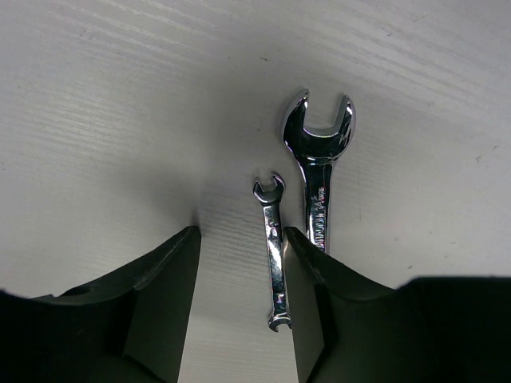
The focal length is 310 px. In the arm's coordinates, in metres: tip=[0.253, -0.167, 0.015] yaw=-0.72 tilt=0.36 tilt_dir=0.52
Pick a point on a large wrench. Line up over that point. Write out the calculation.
Large wrench: pixel (318, 159)
Going straight down, the gripper lands at: (240, 231)
Offset right in the picture ≈ 0.032 m
Offset up in the picture ≈ 0.038 m
Picture right, in the arm's axes = (cos(yaw), sin(yaw)) = (cos(-0.72), sin(-0.72)) = (0.752, -0.659)
Picture up, in the arm's axes = (-sin(yaw), cos(yaw)) = (0.659, 0.752)
Move = offset right · picture right + offset up · picture up = 0.032 · (0.752, -0.659) + 0.038 · (0.659, 0.752) = (0.049, 0.007) m
Target = tip + move = (0.253, -0.167) + (0.049, 0.007) = (0.302, -0.160) m
Distance to move = √(0.049² + 0.007²) = 0.049 m
Lined up before moving (within 0.02 m)? 0.049 ≥ 0.02, so no
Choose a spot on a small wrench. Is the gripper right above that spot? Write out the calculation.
Small wrench: pixel (274, 247)
Going straight down, the gripper lands at: (240, 231)
Offset right in the picture ≈ 0.016 m
Offset up in the picture ≈ -0.010 m
Picture right, in the arm's axes = (cos(yaw), sin(yaw)) = (cos(-0.72), sin(-0.72)) = (0.752, -0.659)
Picture up, in the arm's axes = (-sin(yaw), cos(yaw)) = (0.659, 0.752)
Move = offset right · picture right + offset up · picture up = 0.016 · (0.752, -0.659) + (-0.010) · (0.659, 0.752) = (0.005, -0.018) m
Target = tip + move = (0.253, -0.167) + (0.005, -0.018) = (0.258, -0.185) m
Distance to move = √(0.005² + (-0.018)²) = 0.019 m
Lined up (within 0.02 m)? 0.019 < 0.02, so yes
